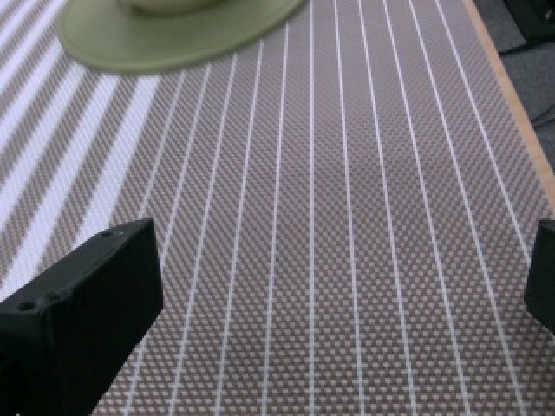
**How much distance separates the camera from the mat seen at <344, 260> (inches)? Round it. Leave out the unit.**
5

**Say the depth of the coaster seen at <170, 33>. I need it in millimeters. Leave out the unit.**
206

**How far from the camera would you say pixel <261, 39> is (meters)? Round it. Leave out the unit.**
0.19

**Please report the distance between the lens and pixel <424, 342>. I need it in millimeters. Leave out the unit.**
99

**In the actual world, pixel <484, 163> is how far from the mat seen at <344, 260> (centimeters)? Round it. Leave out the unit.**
6

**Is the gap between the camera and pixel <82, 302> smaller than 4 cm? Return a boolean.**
false

